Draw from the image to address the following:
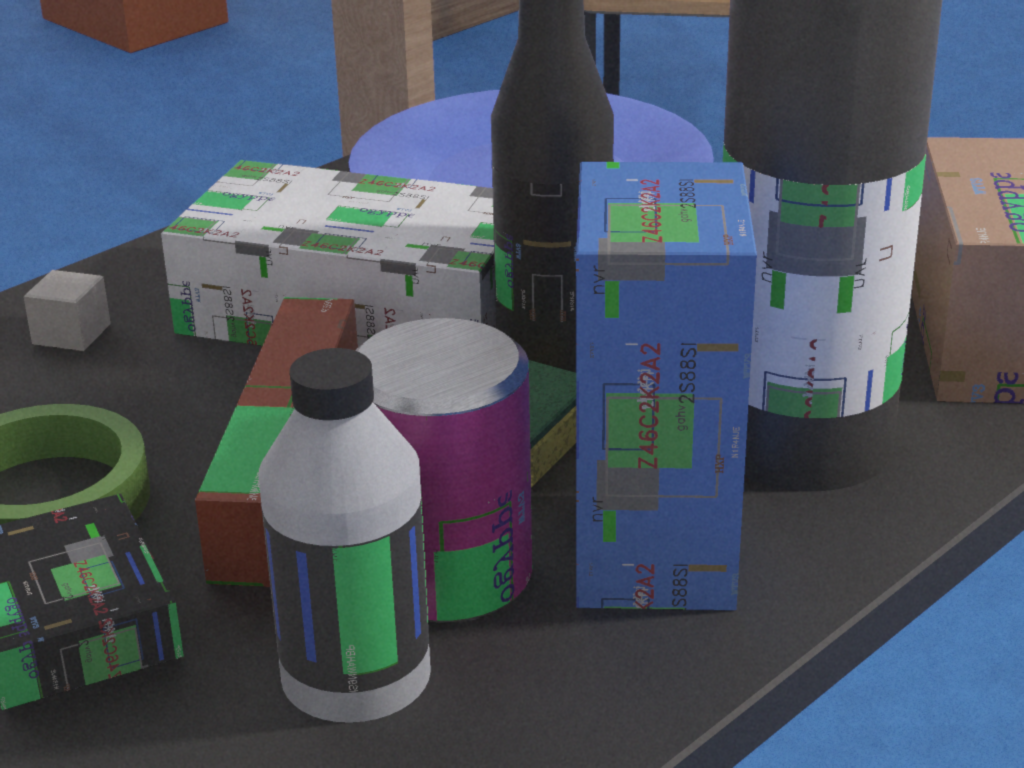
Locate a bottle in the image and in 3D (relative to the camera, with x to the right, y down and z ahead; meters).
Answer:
(345, 547), at (-0.061, 0.060, 0.644)

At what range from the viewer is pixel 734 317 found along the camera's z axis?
26.37 inches

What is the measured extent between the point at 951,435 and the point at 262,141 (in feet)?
8.260

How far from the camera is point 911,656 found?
1945mm

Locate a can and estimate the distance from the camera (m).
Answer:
(463, 456), 0.692 m

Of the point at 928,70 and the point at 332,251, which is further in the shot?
the point at 332,251

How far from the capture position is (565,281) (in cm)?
86.8

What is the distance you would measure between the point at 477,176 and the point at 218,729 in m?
0.521

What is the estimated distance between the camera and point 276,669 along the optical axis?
2.345 feet

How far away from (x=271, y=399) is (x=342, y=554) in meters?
0.180

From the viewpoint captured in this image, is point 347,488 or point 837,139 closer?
point 347,488

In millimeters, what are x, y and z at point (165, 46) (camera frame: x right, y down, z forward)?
(-725, -707, 3685)

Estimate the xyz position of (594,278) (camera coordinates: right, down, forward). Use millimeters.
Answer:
(31, -40, 664)

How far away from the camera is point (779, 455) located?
0.811 metres

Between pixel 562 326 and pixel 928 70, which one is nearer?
pixel 928 70

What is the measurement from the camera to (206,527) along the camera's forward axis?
2.455 ft

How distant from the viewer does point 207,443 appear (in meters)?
0.863

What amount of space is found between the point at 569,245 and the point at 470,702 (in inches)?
10.11

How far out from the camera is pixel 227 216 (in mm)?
942
